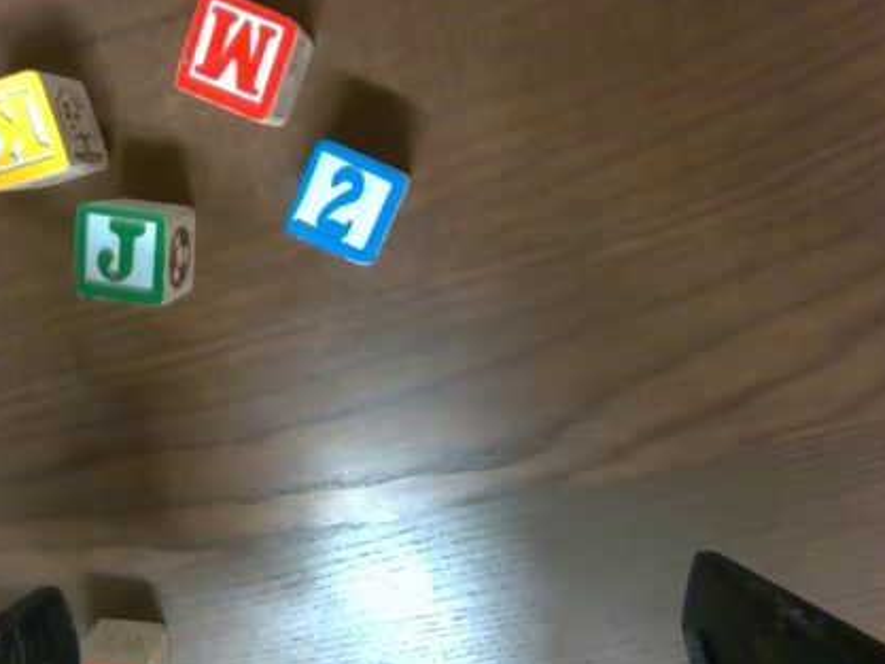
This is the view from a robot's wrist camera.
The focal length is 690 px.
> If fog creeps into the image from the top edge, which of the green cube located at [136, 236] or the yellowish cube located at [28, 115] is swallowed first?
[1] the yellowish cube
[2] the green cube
[1] the yellowish cube
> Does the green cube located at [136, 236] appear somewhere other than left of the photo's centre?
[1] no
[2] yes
[1] no
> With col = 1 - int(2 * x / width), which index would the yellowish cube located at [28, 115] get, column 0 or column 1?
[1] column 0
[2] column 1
[2] column 1
